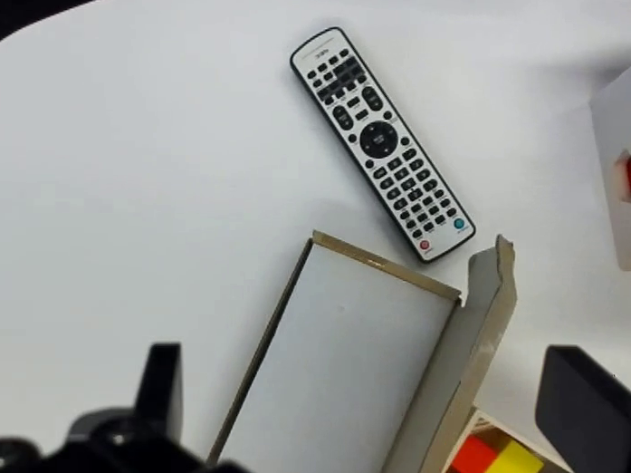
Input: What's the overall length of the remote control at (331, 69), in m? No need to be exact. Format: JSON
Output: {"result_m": 0.21}
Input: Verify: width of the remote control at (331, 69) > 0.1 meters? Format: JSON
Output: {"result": false}
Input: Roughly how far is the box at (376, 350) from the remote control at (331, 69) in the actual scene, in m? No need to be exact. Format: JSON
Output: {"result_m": 0.23}
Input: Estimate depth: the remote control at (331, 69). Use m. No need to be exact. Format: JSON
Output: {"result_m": 0.54}
